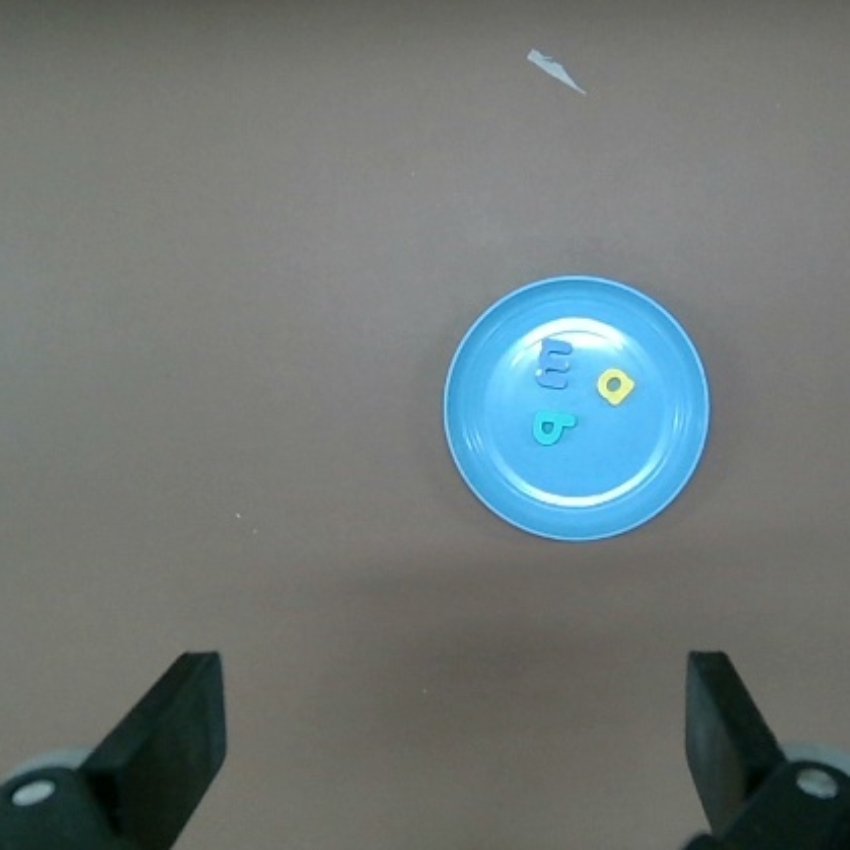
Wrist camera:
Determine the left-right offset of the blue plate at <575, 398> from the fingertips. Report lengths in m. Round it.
0.06 m right.

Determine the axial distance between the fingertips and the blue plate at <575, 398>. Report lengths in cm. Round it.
About 44 cm along the axis.

